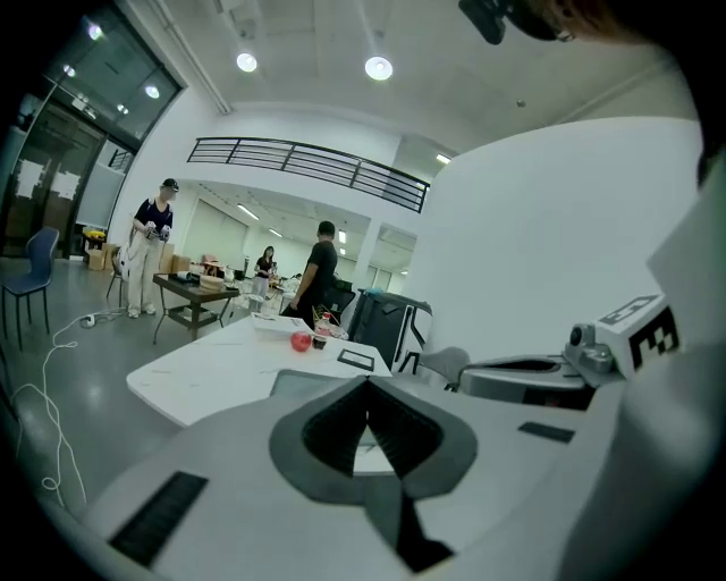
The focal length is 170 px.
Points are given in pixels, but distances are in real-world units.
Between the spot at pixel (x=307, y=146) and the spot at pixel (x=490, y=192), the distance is 3658 millimeters.
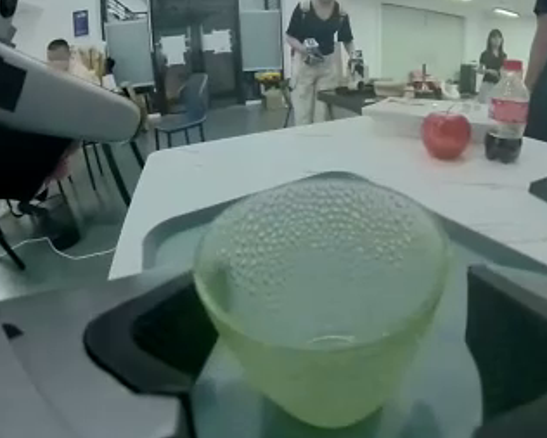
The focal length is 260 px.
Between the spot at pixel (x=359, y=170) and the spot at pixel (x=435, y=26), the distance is 7175 millimeters.
